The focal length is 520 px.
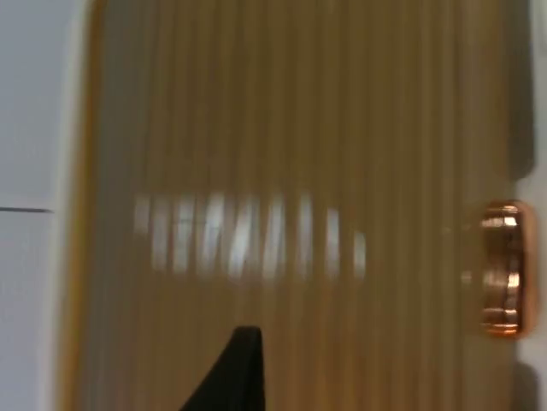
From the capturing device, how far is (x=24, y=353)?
1.529 feet

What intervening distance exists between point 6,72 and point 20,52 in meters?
0.020

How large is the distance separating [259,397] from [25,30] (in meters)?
0.402

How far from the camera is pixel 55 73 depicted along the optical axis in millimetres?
446

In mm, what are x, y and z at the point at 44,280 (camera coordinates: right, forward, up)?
(-204, 466, -58)

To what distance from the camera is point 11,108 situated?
16.97 inches

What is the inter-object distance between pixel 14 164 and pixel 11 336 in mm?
149

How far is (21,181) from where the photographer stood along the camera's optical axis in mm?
444

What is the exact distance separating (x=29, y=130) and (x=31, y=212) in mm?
69

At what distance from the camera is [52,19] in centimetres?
43.8

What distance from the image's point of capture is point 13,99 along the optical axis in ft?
1.412

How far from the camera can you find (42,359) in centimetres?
47.6

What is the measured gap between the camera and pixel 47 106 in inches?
17.55

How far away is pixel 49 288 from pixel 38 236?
4.8 cm

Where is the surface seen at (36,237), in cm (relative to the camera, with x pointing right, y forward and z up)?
(-20.8, 45.7, -2.0)

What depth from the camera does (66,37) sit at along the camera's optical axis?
0.446 meters

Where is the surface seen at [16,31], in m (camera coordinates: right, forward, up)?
(-0.209, 0.424, 0.147)
